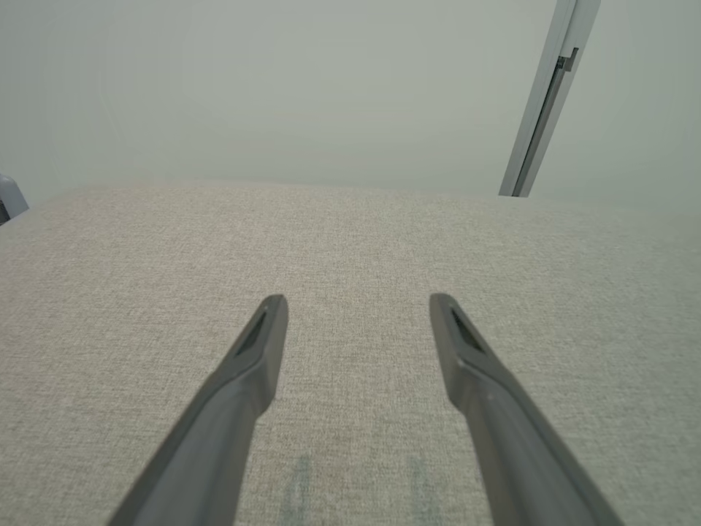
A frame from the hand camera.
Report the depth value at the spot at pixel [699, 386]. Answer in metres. 0.180
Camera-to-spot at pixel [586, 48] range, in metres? 0.563
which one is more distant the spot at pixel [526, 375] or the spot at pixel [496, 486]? spot at pixel [526, 375]
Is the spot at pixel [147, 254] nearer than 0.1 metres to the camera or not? No
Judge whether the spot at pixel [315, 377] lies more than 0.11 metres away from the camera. Yes
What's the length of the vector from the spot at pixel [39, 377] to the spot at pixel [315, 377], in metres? 0.142
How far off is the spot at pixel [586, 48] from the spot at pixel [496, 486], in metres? 0.729
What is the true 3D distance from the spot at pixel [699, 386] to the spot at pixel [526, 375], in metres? 0.100
